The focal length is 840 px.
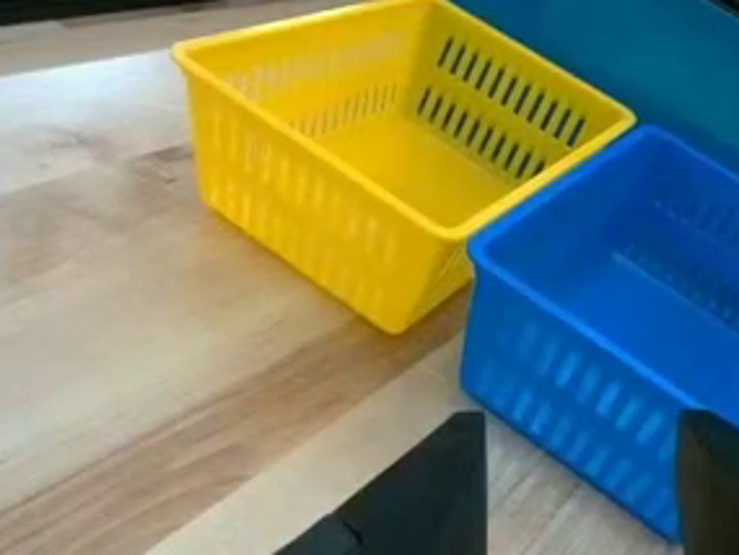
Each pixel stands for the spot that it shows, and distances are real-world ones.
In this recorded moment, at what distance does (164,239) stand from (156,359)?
0.054 m

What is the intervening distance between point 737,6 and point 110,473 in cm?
68.5

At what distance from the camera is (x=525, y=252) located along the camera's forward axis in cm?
27.3

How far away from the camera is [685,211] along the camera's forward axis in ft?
1.092

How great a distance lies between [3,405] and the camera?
229 mm

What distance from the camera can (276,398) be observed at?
0.826ft

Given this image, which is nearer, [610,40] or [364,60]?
[364,60]

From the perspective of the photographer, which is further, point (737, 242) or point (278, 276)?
point (737, 242)

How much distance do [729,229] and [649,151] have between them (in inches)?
1.80

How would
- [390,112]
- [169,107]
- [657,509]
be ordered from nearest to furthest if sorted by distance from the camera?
1. [657,509]
2. [169,107]
3. [390,112]

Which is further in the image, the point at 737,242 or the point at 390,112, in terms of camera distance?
the point at 390,112

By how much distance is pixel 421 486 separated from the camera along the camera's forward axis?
0.270ft

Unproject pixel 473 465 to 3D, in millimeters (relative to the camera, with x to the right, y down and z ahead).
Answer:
(11, 20, 88)

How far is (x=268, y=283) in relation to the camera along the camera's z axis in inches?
11.38

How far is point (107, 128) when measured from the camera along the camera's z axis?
0.333 m

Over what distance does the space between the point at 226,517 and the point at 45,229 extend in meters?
0.118

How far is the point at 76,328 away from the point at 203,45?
96 mm

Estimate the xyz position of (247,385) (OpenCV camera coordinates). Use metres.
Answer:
(-0.034, 0.031, 0.253)

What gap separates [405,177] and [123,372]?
155mm

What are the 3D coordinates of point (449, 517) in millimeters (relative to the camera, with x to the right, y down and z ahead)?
(7, 22, 75)

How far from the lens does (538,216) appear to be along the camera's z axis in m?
0.266

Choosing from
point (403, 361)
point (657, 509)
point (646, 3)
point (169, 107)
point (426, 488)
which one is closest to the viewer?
point (426, 488)

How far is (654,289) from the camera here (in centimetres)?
34.1
